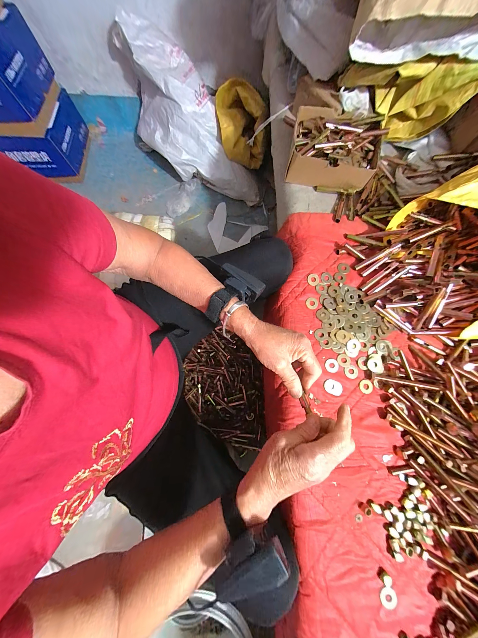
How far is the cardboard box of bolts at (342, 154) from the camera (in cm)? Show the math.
Endpoints: (292, 143), (378, 159)
Actual size: about 20.5 cm
Apparent size = sqrt((378 - 292)^2 + (159 - 143)^2) = 87 px
Focal length: about 200 px
Distance = focal length * actual size / apparent size = 200 * 20.5 / 87 = 47.1 cm
